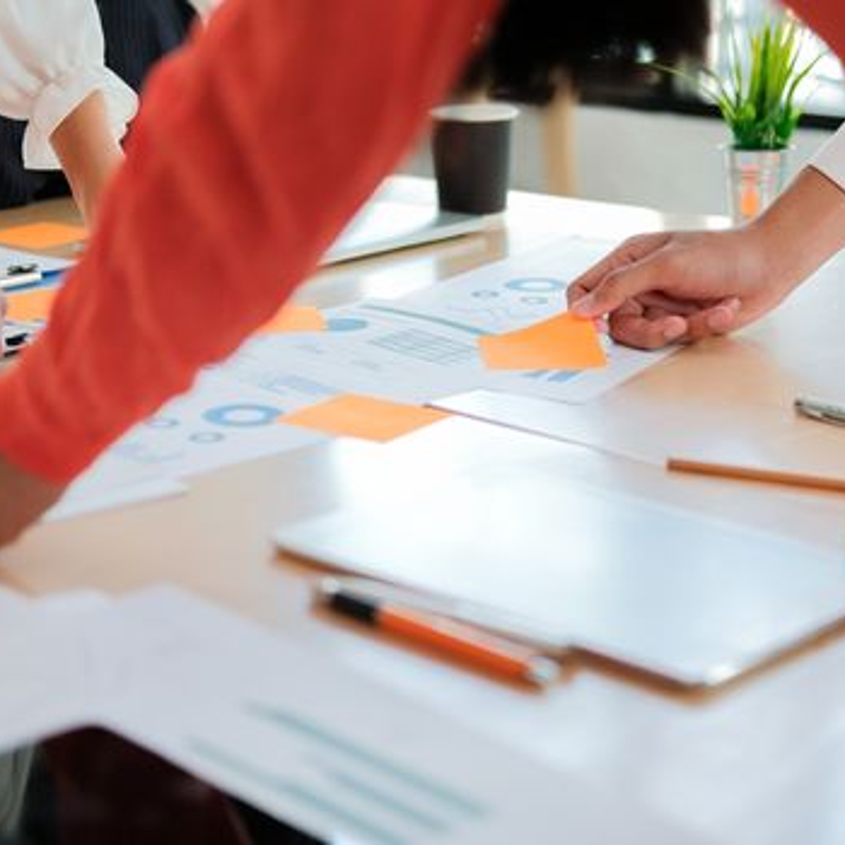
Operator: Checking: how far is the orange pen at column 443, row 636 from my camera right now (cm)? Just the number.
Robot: 118.4
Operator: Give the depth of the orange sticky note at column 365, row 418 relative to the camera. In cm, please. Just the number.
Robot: 148.3
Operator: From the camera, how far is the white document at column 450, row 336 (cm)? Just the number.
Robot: 166.6
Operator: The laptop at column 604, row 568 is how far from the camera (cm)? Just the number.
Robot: 124.9
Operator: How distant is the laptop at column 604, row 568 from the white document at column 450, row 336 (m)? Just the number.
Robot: 0.442
